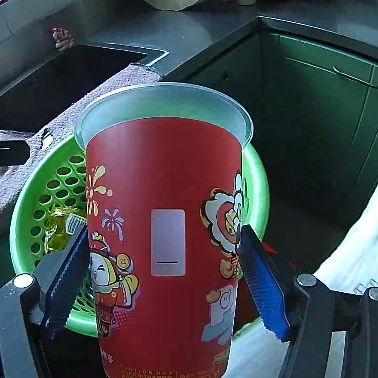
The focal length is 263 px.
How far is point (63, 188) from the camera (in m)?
0.34
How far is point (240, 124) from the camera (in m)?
0.11
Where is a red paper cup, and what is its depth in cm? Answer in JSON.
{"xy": [164, 235], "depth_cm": 8.7}
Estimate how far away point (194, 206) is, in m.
0.09
